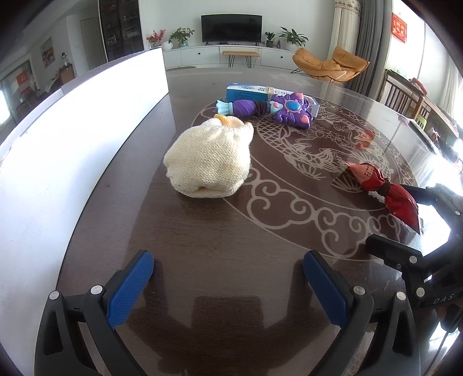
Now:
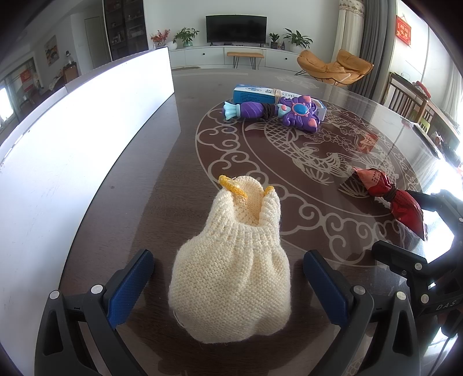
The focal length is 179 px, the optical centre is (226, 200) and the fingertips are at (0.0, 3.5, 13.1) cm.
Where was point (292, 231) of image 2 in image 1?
[283, 226]
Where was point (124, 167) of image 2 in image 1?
[120, 166]
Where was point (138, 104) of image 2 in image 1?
[133, 104]
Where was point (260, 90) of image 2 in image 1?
[252, 88]
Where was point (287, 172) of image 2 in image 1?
[279, 168]
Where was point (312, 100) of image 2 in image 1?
[305, 97]
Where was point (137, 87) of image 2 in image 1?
[132, 87]
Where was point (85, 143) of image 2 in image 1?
[82, 144]
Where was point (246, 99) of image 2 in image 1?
[239, 97]
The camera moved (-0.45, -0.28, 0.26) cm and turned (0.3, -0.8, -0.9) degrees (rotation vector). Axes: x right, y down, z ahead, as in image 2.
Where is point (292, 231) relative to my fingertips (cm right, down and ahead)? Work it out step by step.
In image 1: (283, 226)
Lens distortion: small
Without the rotation = (283, 226) rotated by (-0.3, 0.8, 0.9) degrees = (285, 228)
Shift in x = 285 - 292 = -7 px, too small to triangulate
Depth by eye ≈ 12.8 cm
Right of the camera ≈ 5.0 cm
Down from the camera ≈ 2.4 cm
From the fingertips = (right, down, depth) - fingertips = (5.0, 2.4, 12.8) - (0.0, 3.5, 13.1) = (5.0, -1.1, -0.3) cm
Would closing now pinch that exact spot? no
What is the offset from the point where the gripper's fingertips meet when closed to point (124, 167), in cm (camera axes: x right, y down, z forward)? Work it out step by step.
In image 1: (120, 166)
Lens distortion: too large to triangulate
Depth by eye ≈ 17.2 cm
Right of the camera ≈ -11.3 cm
Down from the camera ≈ -3.7 cm
From the fingertips = (right, down, depth) - fingertips = (-11.3, -3.7, 17.2) - (0.0, 3.5, 13.1) = (-11.3, -7.2, 4.1) cm
Would closing now pinch that exact spot? no
